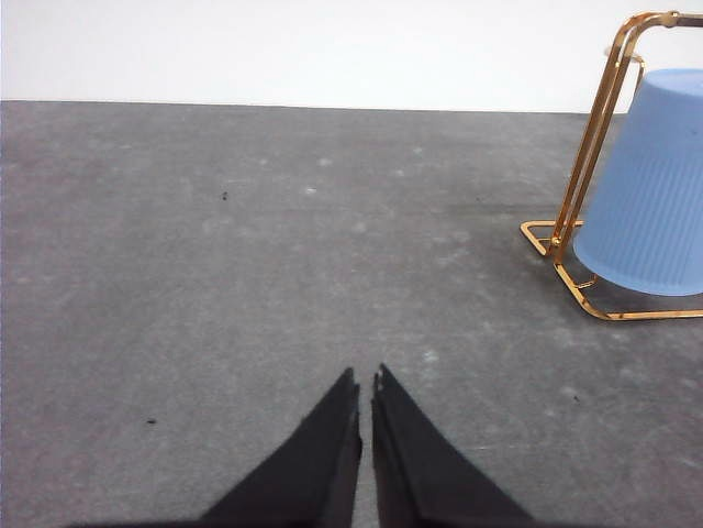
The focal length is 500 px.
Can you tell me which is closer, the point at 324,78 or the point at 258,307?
the point at 258,307

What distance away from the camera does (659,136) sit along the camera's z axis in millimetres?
260

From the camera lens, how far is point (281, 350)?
11.49 inches

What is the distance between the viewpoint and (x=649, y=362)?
300 millimetres

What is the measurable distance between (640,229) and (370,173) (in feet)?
0.949

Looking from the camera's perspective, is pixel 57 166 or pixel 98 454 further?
pixel 57 166

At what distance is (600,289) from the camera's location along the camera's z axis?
14.16 inches

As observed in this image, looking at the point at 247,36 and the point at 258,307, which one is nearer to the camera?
the point at 258,307

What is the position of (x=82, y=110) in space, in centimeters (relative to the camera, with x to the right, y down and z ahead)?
(-35.6, -19.2, 63.1)

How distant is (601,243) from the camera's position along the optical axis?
0.303 metres

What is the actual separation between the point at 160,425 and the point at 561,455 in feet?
0.637

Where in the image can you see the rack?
(592, 165)

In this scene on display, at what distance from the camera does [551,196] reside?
1.616 ft

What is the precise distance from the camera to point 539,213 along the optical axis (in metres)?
0.457

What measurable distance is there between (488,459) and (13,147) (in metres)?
0.552

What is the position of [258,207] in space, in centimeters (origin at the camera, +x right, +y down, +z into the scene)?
(-9.5, -4.9, 44.1)

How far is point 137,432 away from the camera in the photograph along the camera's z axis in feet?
0.786

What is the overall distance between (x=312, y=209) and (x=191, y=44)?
34.8 centimetres
